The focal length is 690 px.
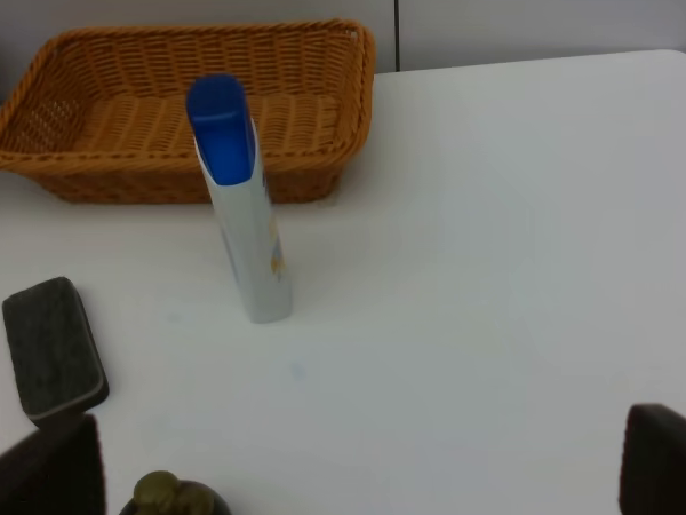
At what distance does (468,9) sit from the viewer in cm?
66.4

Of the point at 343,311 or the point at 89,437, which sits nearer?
the point at 89,437

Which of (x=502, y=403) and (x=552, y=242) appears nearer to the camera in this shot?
(x=502, y=403)

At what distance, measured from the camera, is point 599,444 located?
0.394m

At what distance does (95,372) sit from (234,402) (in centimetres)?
8.7

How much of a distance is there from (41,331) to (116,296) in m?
0.056

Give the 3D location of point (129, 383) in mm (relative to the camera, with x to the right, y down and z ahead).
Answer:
(-135, 80, 443)

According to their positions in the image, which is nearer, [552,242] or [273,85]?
[552,242]

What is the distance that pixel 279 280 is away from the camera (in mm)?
442

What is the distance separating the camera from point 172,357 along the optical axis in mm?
454

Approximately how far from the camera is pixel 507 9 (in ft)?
2.179

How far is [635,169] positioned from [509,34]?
212 millimetres

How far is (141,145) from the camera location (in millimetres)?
610

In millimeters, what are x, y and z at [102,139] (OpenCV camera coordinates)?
(-212, -104, 619)

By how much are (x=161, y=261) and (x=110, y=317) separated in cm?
5.7

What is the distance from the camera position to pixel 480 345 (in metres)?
0.444

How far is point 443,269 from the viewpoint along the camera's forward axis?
490 mm

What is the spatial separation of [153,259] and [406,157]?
218 millimetres

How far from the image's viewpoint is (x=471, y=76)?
0.647 metres

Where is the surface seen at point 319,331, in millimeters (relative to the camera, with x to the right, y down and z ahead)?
(-16, 49, 461)

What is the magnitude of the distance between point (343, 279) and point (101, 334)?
0.168 meters

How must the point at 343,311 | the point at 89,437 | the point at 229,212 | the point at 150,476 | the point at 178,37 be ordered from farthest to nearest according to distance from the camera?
the point at 178,37, the point at 343,311, the point at 229,212, the point at 150,476, the point at 89,437

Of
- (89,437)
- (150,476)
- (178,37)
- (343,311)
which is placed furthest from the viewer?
(178,37)
